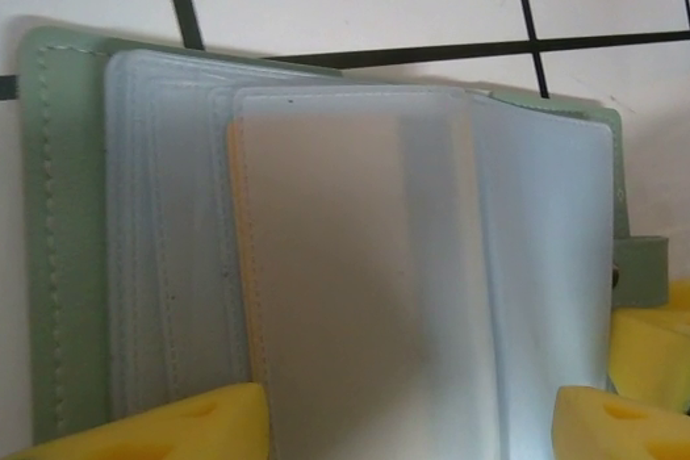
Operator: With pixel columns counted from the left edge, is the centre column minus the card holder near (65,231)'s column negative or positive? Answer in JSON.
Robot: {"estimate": "positive"}
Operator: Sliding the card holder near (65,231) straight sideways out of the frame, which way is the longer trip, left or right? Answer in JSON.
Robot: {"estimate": "right"}
